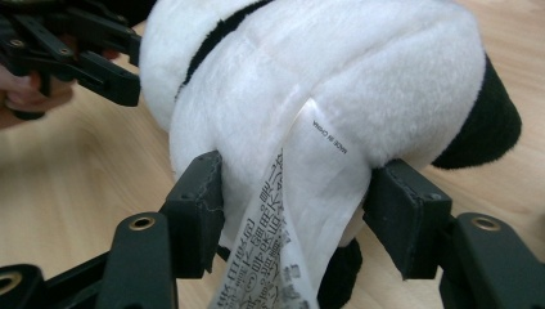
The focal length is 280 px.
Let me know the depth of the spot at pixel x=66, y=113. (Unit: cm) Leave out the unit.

36.4

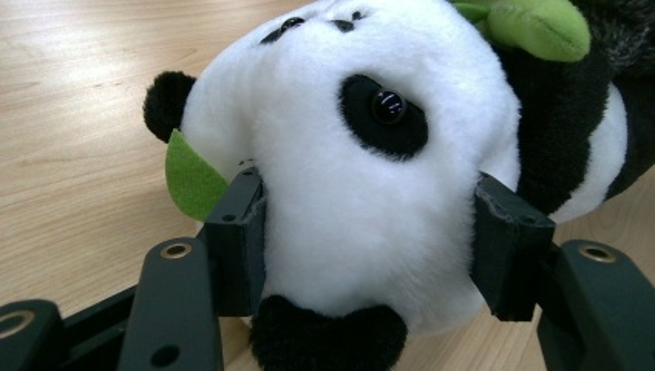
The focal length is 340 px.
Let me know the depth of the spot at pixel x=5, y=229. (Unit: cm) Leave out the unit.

13.4

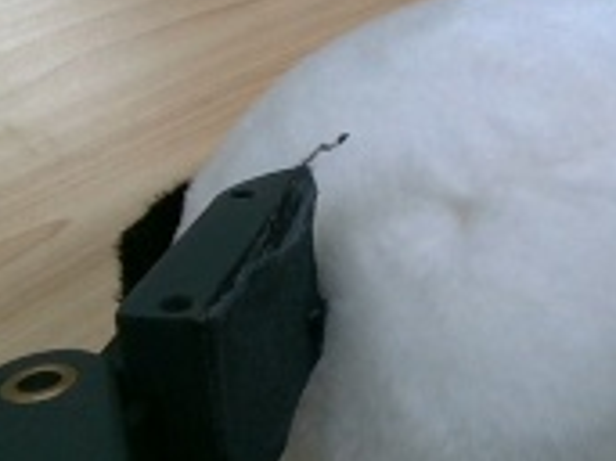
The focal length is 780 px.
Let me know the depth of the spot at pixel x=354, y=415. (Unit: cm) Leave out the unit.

10.1

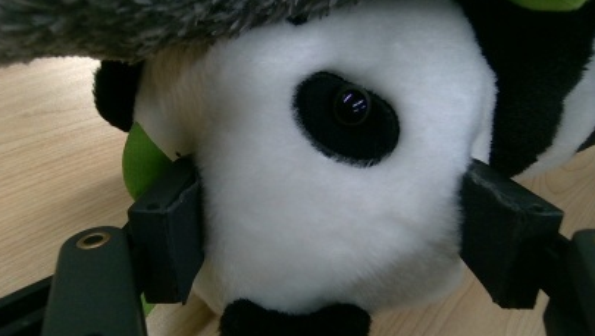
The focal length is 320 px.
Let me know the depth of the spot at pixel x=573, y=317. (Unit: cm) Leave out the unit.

5.4

